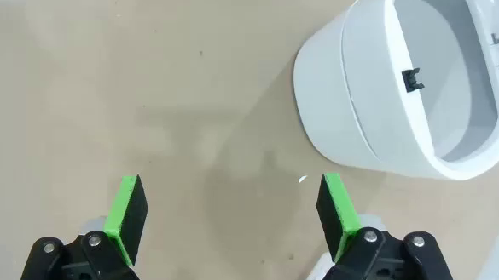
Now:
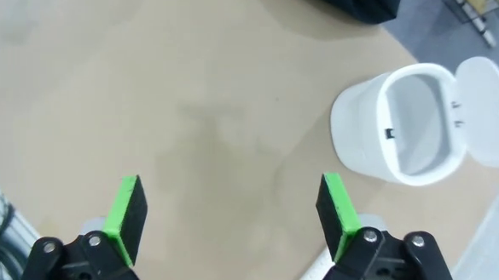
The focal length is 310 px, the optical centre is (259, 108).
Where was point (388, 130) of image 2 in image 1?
[408, 74]
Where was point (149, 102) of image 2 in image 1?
[15, 71]
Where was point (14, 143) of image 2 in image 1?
out of view
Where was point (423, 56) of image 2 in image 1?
hidden
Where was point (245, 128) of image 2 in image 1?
[152, 102]
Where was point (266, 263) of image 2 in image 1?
out of view
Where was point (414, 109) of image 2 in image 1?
[422, 60]
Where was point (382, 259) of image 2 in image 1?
on the gripper
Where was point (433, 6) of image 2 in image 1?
out of view
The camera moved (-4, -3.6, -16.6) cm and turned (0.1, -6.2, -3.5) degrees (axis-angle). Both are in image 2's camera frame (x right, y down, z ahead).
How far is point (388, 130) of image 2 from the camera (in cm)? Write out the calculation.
In image 1: (408, 74)
Lens distortion: too large to triangulate
Depth ≈ 30.4 cm
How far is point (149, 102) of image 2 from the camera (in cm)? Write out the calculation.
In image 1: (15, 71)
Lens distortion: too large to triangulate
Depth ≈ 39.6 cm
